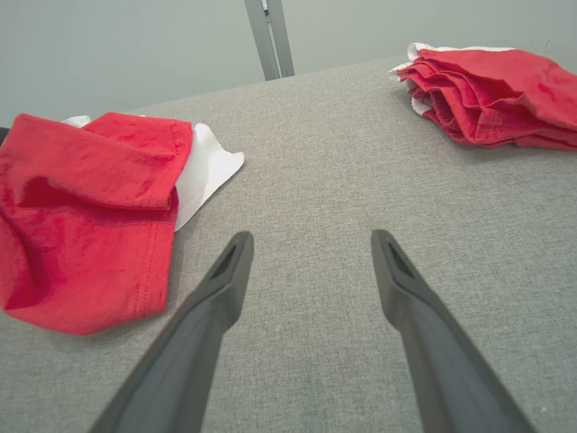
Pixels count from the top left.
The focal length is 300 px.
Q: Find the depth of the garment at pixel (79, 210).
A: 23.0cm
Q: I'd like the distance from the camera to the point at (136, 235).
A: 21.9cm
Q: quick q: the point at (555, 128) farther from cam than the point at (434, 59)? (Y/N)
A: N
